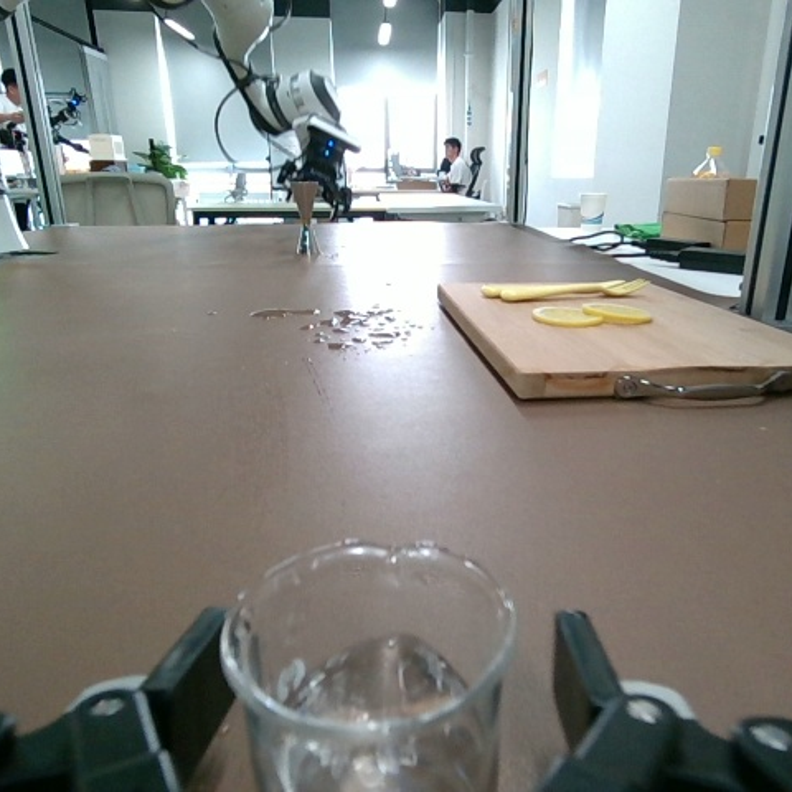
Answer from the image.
* **gripper lateral delta to the wooden cutting board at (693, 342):** Right 19 centimeters
* **forward distance from the jaw tips along the tool axis to the wooden cutting board:** 30 centimeters
* **Up/down (gripper camera) from the tool axis to the wooden cutting board:** Up
